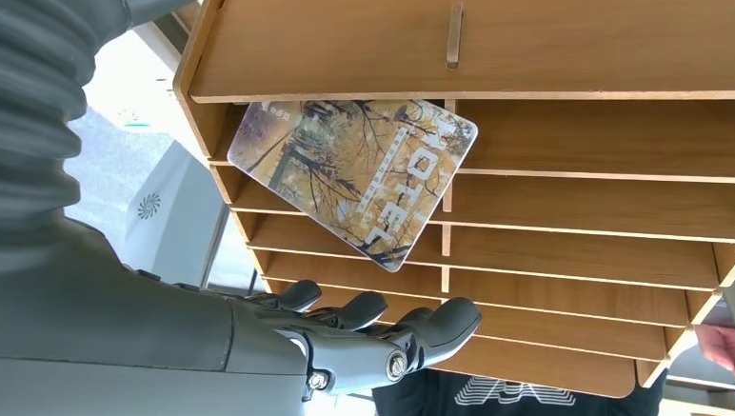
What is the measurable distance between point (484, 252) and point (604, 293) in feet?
0.201

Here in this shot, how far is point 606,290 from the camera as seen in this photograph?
188 millimetres

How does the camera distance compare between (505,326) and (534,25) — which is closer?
(534,25)

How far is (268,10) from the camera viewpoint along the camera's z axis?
0.501 ft

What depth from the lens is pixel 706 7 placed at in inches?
4.41

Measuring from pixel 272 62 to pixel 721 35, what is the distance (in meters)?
0.130

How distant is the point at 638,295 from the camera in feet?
0.598

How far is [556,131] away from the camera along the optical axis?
5.46 inches

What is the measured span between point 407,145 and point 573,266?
8.9 centimetres

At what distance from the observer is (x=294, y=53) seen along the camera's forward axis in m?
0.144

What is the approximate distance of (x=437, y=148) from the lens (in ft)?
0.428

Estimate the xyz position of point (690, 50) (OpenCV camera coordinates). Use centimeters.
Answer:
(8.4, -4.1, 11.0)

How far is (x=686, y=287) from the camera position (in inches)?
6.08

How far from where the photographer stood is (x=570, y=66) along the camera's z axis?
0.382 ft

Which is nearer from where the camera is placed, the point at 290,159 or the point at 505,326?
the point at 290,159

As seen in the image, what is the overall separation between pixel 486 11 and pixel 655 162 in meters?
0.069

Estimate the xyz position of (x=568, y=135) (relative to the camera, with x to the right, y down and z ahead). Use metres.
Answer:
(0.066, -0.024, 0.137)

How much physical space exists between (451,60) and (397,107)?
0.87 inches

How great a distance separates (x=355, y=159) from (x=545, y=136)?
0.064 metres

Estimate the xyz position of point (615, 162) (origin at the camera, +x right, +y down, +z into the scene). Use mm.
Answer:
(77, -14, 130)

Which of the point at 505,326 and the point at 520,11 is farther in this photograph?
the point at 505,326
